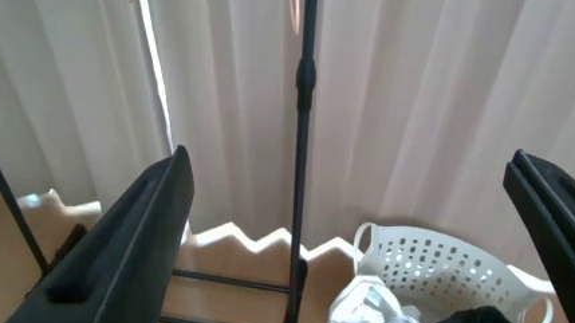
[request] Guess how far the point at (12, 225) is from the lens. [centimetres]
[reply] Roughly 156.2 cm
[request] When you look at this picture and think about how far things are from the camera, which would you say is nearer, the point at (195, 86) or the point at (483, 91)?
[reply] The point at (483, 91)
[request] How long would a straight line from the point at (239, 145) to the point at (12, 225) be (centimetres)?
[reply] Roughly 91.7 cm
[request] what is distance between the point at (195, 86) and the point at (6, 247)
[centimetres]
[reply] Roughly 90.8 cm
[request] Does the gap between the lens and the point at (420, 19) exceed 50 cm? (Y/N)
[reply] Y
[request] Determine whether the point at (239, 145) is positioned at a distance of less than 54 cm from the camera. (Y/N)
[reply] N
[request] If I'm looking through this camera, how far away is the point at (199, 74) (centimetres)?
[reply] Roughly 113.3 cm
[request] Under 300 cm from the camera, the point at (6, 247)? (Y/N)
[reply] Y
